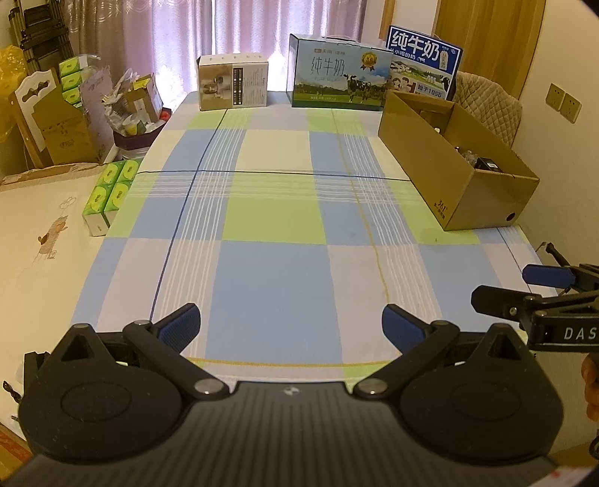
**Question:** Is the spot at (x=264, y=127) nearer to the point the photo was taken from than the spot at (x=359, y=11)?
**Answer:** yes

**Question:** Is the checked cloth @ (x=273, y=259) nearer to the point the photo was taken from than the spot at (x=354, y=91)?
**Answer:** yes

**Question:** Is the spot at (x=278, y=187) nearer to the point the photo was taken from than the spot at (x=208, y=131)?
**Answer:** yes

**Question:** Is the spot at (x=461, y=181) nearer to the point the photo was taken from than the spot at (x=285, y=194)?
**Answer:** yes

